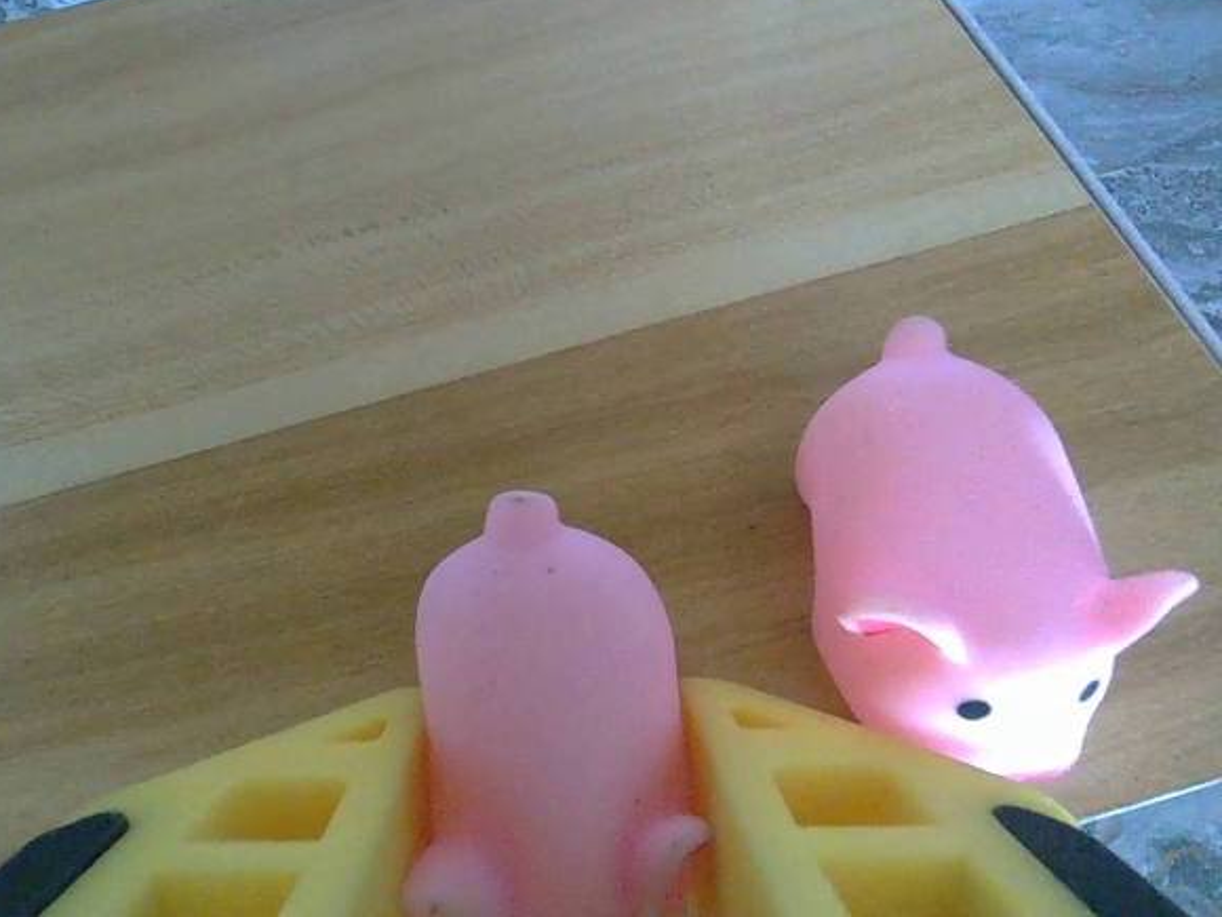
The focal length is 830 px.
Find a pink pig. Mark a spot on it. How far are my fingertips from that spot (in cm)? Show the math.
Where the fingertips would meet: pixel (560, 723), depth ≈ 9.3 cm
Pink pig: pixel (972, 620), depth ≈ 7.8 cm
Forward = object depth − fingertip depth = 7.8 − 9.3 = -1.5 cm
Right of the fingertips ≈ 3.9 cm
Down from the fingertips ≈ -1.5 cm
Distance = √(forward² + right² + down²) = √((-1.5)² + 3.9² + (-1.5)²) = 4.4 cm
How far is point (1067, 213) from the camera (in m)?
0.128
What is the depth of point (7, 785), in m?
0.106
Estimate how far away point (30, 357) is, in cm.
13.6
